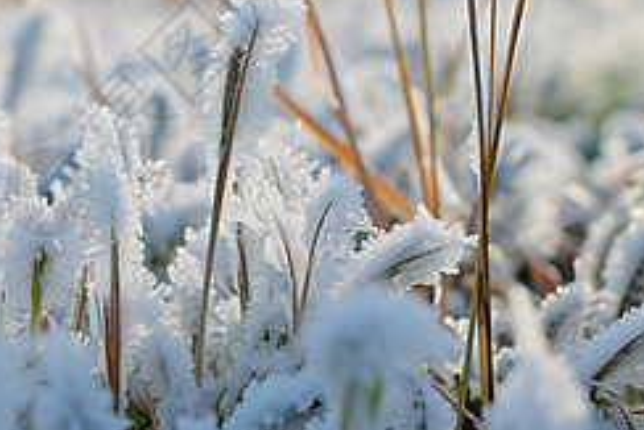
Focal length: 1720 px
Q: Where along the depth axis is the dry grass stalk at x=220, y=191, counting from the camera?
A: 29.4 centimeters
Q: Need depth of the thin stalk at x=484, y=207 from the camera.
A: 29.2 centimeters
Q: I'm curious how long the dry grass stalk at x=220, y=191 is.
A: 6.2 centimeters
